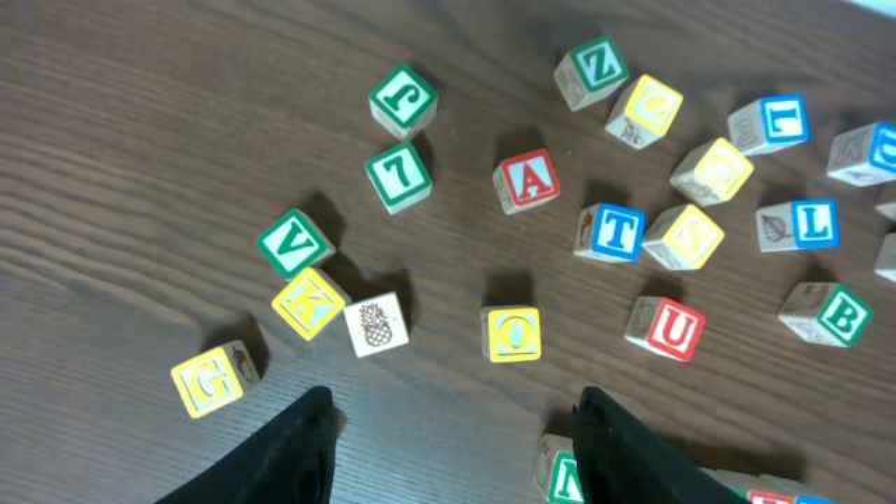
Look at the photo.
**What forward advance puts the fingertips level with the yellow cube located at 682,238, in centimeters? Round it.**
18

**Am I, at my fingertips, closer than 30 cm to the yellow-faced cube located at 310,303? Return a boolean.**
true

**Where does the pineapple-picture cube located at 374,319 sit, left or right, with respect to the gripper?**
left

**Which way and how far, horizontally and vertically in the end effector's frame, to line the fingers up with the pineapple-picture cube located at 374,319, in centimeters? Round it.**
left by 4, down by 7

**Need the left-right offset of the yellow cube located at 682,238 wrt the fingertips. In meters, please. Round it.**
right by 0.14

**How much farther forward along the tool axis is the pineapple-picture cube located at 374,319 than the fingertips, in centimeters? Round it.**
14

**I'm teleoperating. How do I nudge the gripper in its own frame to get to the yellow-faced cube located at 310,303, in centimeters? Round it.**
left by 8, down by 6, forward by 14

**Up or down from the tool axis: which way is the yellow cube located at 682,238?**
down

